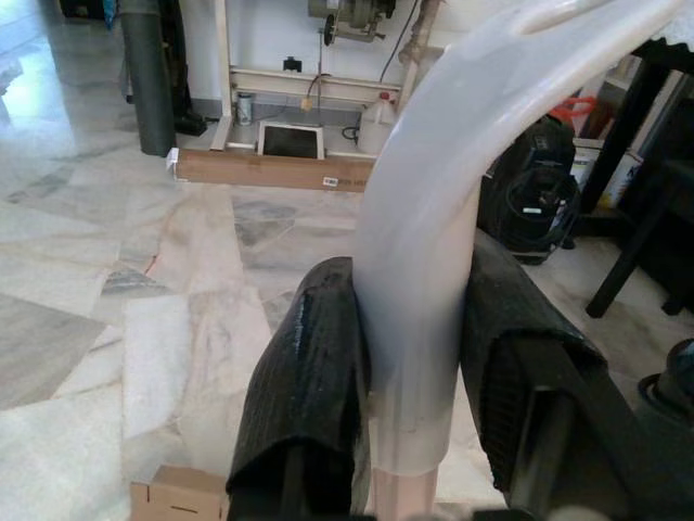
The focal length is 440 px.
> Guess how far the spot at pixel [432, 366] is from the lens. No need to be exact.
I'd say 0.08 meters.
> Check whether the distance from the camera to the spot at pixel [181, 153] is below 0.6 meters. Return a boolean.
False
